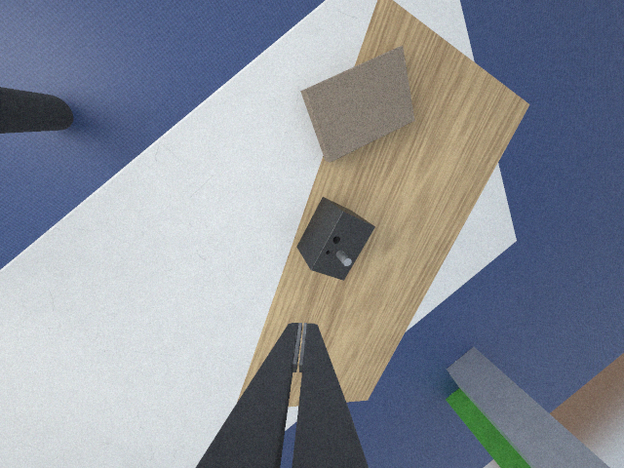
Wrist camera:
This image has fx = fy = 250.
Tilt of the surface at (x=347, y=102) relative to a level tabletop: 0°
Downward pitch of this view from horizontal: 60°
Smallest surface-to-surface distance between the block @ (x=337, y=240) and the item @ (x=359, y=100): 5.0 cm
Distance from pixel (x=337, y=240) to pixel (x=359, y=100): 17.3 cm
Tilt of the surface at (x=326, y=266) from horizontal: 0°
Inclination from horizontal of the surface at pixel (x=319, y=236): 90°
